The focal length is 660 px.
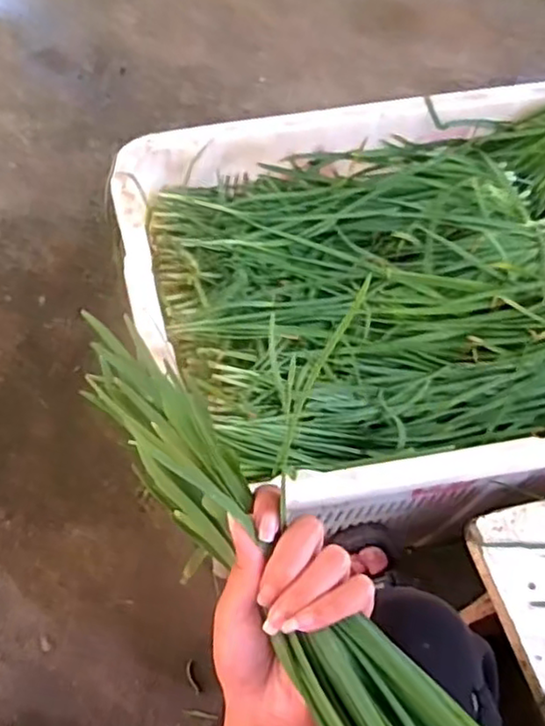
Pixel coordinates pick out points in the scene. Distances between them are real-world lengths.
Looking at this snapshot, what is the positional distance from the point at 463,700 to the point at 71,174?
1.09m

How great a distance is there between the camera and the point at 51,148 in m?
1.22

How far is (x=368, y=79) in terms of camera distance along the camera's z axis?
1381 mm

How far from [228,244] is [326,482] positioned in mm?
316

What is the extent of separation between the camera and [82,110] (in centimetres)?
128.3

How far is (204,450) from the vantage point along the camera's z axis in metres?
0.30

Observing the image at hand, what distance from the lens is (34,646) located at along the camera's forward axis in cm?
75.0

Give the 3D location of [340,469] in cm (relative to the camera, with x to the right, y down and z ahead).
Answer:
(5.5, 9.5, 56.8)

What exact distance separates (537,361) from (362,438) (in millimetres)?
188

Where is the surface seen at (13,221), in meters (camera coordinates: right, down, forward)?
(-0.449, -0.235, 1.140)

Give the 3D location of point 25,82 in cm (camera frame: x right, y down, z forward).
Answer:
(-48.4, -52.8, 132.4)

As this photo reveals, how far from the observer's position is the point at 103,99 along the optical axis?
51.56 inches

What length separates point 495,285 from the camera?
29.87 inches

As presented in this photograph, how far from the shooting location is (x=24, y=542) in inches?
32.47

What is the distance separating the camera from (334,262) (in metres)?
0.77
